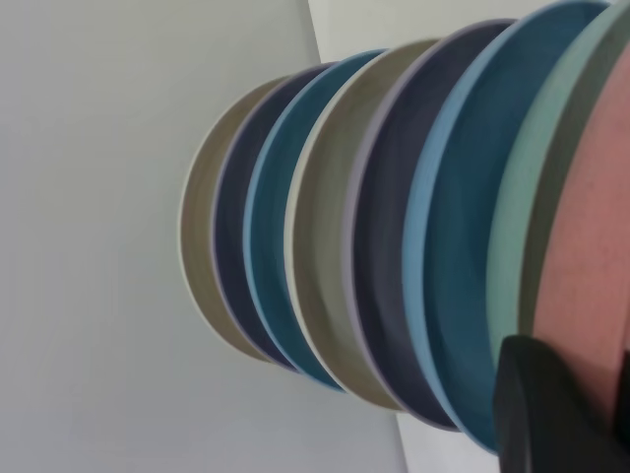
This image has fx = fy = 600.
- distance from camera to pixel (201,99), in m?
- That's 0.478 m.
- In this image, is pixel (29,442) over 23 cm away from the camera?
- yes
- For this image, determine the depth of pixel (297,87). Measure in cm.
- Roughly 35.0 cm.
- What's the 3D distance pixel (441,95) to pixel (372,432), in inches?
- They're about 14.8 in apart.
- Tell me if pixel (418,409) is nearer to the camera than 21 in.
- yes
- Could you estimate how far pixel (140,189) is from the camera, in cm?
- I'd estimate 45.1 cm.
